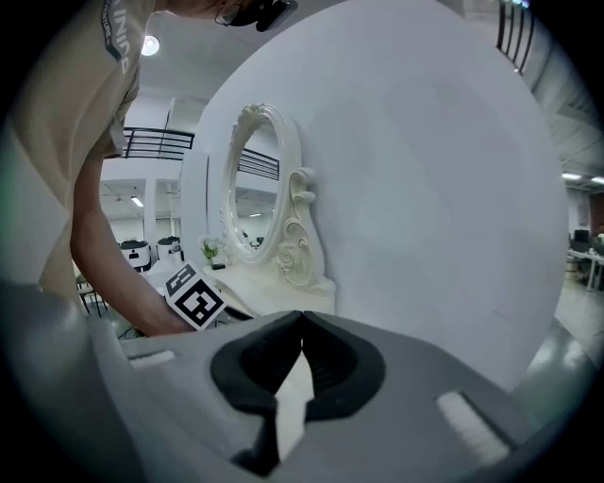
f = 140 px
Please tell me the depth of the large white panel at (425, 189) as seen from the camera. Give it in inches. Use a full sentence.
Seen from the camera, the large white panel at (425, 189) lies at a depth of 8.3 in.
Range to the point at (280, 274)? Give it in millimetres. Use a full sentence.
Seen from the camera, the point at (280, 274) lies at a depth of 441 mm.
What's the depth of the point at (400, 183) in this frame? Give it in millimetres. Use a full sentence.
The point at (400, 183) lies at roughly 239 mm from the camera.
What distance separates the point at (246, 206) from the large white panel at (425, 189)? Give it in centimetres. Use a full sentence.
The distance from the point at (246, 206) to the large white panel at (425, 189) is 67.7 cm.
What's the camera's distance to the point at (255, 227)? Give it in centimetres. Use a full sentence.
The camera is separated from the point at (255, 227) by 60.8 cm.
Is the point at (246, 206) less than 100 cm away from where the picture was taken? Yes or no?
yes
